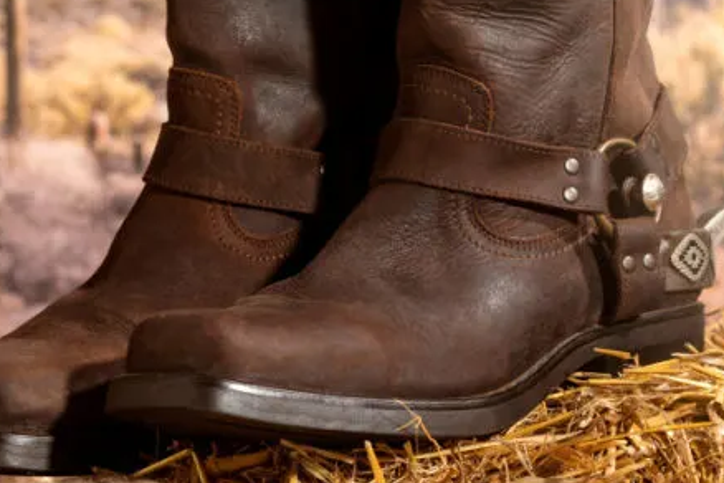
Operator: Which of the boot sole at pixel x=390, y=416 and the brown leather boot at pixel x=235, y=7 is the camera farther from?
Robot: brown leather boot
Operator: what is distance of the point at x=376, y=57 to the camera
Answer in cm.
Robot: 107.8
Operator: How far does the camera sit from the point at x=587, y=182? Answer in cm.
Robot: 96.8
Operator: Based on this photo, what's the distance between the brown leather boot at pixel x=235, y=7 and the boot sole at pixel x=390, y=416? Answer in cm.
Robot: 22.6
